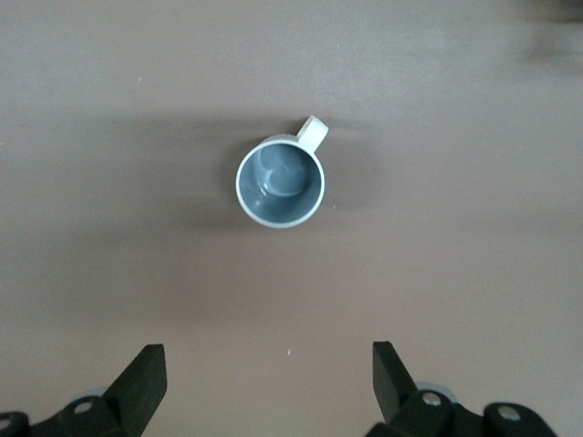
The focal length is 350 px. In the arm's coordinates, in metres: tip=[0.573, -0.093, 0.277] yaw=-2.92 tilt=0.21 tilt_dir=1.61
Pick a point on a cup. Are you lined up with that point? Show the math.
Cup: at (281, 182)
Going straight down, the gripper lands at: (287, 219)
Error right in the image ≈ -0.011 m
Error up in the image ≈ 0.019 m
Image right, in the arm's axes = (cos(yaw), sin(yaw)) = (cos(-2.92), sin(-2.92)) = (-0.976, -0.220)
Image up, in the arm's axes = (-sin(yaw), cos(yaw)) = (0.220, -0.976)
Move = error right * image right + error up * image up = -0.011 * (-0.976, -0.220) + 0.019 * (0.220, -0.976) = (0.015, -0.016) m
Goal = tip + move = (0.573, -0.093) + (0.015, -0.016) = (0.588, -0.109) m
Length of the move = sqrt(0.015^2 + (-0.016)^2) = 0.022 m
Lined up (within 0.02 m)? 0.022 >= 0.02, so no
